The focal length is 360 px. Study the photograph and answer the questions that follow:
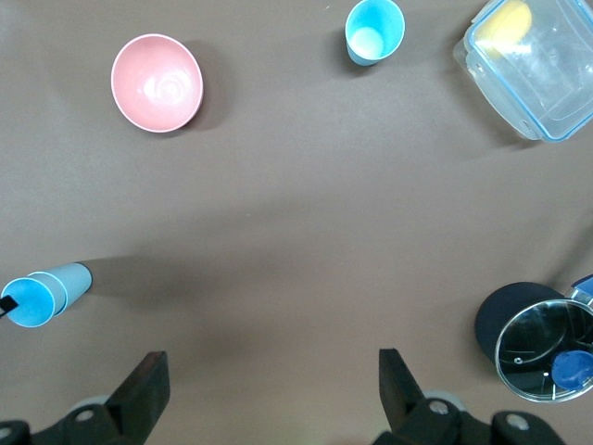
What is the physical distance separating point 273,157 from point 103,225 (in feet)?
1.04

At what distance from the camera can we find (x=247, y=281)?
62.3 centimetres

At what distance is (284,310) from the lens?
630 millimetres

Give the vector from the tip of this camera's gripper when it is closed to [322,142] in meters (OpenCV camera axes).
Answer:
(0.049, -0.189, 0.406)

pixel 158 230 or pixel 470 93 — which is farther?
pixel 158 230

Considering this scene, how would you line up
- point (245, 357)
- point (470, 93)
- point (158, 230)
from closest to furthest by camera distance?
point (470, 93)
point (158, 230)
point (245, 357)

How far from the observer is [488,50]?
1.568 feet

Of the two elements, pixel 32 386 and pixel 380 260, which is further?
pixel 32 386

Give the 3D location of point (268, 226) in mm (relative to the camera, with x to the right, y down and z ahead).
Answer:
(-51, 4, 601)

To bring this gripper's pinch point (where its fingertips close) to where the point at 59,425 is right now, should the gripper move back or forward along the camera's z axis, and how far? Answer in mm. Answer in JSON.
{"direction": "back", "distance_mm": 64}

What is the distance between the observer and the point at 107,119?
576mm

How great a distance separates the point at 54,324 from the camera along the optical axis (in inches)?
25.85

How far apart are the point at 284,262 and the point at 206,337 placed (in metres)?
0.20

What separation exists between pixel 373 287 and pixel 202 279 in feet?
0.98

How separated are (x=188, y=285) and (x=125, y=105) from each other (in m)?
0.31

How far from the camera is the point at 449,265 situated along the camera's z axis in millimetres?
603

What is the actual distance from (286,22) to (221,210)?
0.31m

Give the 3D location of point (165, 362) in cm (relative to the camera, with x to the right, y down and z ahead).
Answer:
(-5.6, 5.9, 15.1)

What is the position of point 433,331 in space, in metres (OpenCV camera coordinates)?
(0.236, 0.189, 0.628)

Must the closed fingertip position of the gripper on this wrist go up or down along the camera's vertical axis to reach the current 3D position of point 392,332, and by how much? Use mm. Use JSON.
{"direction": "down", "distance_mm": 131}

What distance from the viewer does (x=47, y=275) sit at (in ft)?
1.77

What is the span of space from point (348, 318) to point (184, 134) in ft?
1.36

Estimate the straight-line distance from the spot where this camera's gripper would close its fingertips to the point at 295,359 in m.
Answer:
0.52

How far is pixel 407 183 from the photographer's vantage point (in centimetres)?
57.7

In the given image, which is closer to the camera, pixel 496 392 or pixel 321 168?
pixel 321 168

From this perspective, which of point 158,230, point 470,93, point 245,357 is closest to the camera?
point 470,93

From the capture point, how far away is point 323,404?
0.67 m
